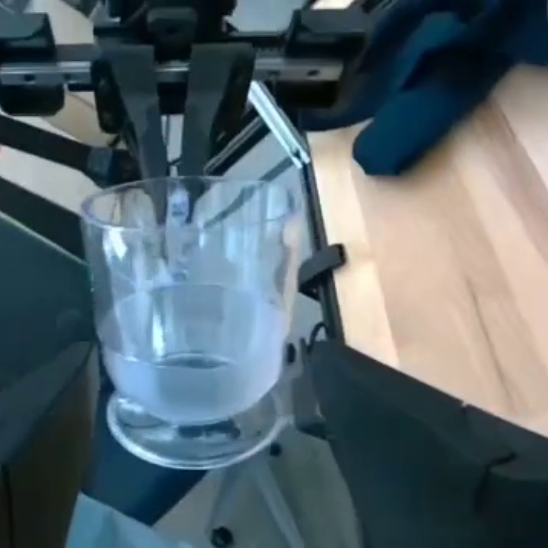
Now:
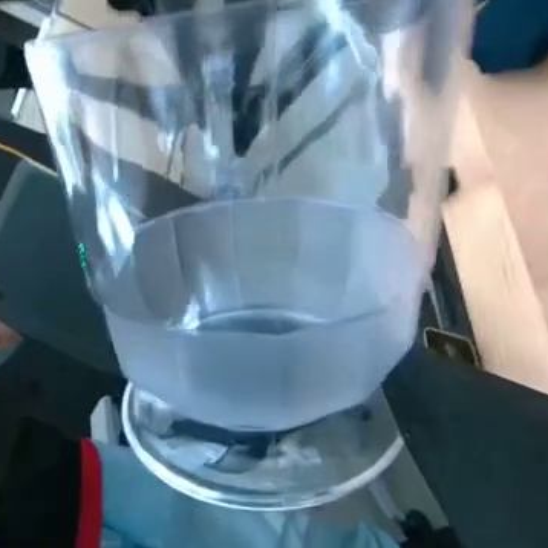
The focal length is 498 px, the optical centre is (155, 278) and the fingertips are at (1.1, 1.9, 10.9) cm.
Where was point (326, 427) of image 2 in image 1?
[232, 421]
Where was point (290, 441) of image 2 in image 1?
[212, 429]
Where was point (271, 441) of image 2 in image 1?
[201, 430]
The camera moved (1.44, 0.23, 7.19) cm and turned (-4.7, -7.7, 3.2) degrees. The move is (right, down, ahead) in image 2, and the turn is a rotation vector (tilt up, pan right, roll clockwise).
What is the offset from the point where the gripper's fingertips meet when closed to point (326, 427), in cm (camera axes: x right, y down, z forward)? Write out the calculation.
Match in image 1: (232, 421)
Lens distortion: small
With the camera's turn undone = (232, 421) rotated by (4.7, 7.7, -3.2) degrees = (307, 375)
Parallax in y = 375 − 427 = -52 px
Pixels from centre = 375 − 278 = 97 px
Depth = (focal length × move down − pixels from centre × move ahead) / parallax = (498 × 0.23 − 97 × 7.19) / (-52) = (114.54 − 697.43) / (-52) = -582.89 / (-52) = 11.2 cm
Right of the camera = (x − centre x) × depth / focal length = (326 − 155) × 11.2 / 498 = 3.8 cm
Down from the camera = (y − centre y) × depth / focal length = (427 − 278) × 11.2 / 498 = 3.4 cm
Offset = (right, down, depth) − fingertips = (3.8, 3.4, 11.2) − (1.1, 1.9, 10.9) = (2.7, 1.5, 0.3) cm
Between the fingers? maybe
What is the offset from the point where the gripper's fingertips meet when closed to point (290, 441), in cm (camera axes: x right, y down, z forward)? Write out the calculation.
Match in image 1: (212, 429)
Lens distortion: small
With the camera's turn undone = (212, 429) rotated by (4.7, 7.7, -3.2) degrees = (287, 383)
Parallax in y = 383 − 441 = -58 px
Pixels from centre = 383 − 278 = 105 px
Depth = (focal length × move down − pixels from centre × move ahead) / parallax = (498 × 0.23 − 105 × 7.19) / (-58) = (114.54 − 754.95) / (-58) = -640.41 / (-58) = 11.0 cm
Right of the camera = (x − centre x) × depth / focal length = (290 − 155) × 11.0 / 498 = 3.0 cm
Down from the camera = (y − centre y) × depth / focal length = (441 − 278) × 11.0 / 498 = 3.6 cm
Offset = (right, down, depth) − fingertips = (3.0, 3.6, 11.0) − (1.1, 1.9, 10.9) = (1.9, 1.7, 0.1) cm
Between the fingers? maybe
